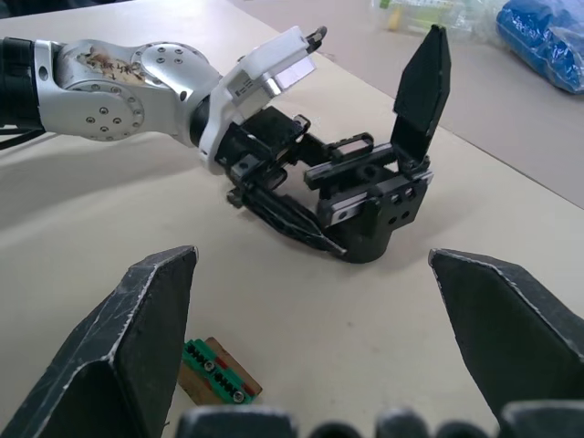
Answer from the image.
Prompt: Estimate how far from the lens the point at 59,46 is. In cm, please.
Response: The depth is 23.7 centimeters.

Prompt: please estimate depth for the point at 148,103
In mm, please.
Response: About 246 millimeters from the camera.

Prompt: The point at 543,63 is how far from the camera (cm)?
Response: Around 40.5 centimeters.

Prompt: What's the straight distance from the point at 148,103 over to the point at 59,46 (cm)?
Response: I get 6.7 centimeters.

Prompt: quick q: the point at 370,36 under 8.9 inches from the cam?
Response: No.

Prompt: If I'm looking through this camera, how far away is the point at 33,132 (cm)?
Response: Its depth is about 30.1 centimeters.

